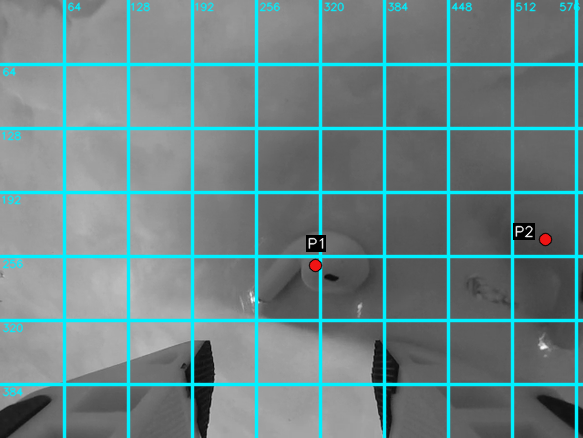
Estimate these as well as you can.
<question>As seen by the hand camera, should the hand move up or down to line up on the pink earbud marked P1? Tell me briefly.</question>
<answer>Move up in the image.</answer>
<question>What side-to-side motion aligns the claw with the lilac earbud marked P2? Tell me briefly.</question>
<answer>From here, 4.6 cm right.</answer>
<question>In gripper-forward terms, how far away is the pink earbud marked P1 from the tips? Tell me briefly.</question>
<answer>0.6 cm or so.</answer>
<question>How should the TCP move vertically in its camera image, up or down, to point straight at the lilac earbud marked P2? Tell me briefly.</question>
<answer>Up, as the camera sees it.</answer>
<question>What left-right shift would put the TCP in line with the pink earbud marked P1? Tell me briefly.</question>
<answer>Looks like 0.5 cm right.</answer>
